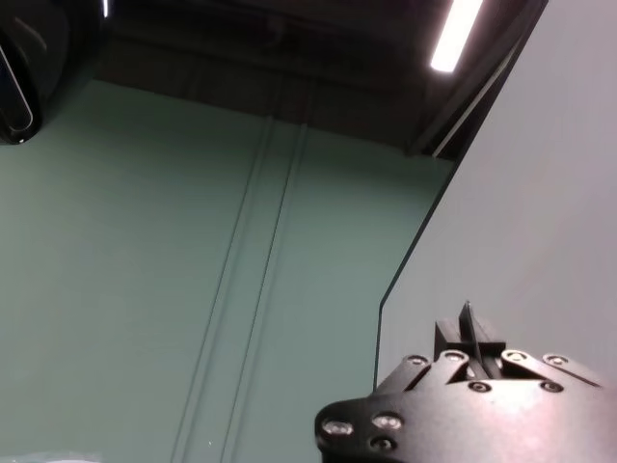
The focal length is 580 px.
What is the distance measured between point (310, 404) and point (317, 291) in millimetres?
367

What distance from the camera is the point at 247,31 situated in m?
2.453

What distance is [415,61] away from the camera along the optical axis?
2.413 metres

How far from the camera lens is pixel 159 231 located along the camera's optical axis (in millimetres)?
1911

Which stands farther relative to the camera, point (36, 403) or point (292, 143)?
point (292, 143)

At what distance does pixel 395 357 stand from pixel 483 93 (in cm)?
147.1

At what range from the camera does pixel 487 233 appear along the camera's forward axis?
1.940ft

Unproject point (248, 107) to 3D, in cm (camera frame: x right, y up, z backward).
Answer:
(-27.2, 51.8, -229.9)

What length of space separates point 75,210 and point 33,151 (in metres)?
0.300

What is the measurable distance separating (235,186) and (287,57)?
0.679 meters

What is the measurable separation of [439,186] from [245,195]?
732mm

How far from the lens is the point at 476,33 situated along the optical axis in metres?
1.888

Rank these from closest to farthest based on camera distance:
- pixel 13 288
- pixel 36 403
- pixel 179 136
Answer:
pixel 36 403 < pixel 13 288 < pixel 179 136

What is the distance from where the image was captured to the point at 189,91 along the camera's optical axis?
2.297m

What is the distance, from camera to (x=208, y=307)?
1.782 metres

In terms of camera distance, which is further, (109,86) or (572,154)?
(109,86)

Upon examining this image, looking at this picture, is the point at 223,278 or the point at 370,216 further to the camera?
the point at 370,216

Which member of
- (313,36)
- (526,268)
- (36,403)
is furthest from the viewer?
(313,36)

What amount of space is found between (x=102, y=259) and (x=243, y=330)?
495 millimetres

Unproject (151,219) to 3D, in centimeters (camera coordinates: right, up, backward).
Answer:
(-54.6, 6.6, -193.1)

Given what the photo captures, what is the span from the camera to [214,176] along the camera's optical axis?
2075 mm

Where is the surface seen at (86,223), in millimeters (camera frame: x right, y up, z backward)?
(-742, 52, -1887)

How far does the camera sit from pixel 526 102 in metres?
0.567
